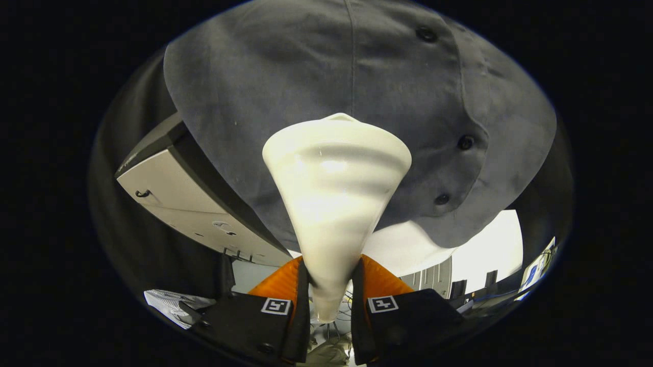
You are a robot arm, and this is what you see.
**what is distance of the grey button-up shirt near column 316, row 76 to the camera
Spell it out.**
four inches

**Which of these two is further from the camera: the spot at pixel column 242, row 99, the spot at pixel column 254, row 128?**
the spot at pixel column 254, row 128

**Please report the distance between the lens and the spot at pixel column 321, row 108. Spell it out.**
four inches

**Judging from the image, how far is the spot at pixel column 321, row 108 from the spot at pixel column 292, row 116? Spell it out.**
one inch

**Quick one: depth of the spot at pixel column 347, row 264? Spell it out.**
four inches

**How far away from the viewer does the spot at pixel column 407, row 118 sit? Spell it out.**
four inches

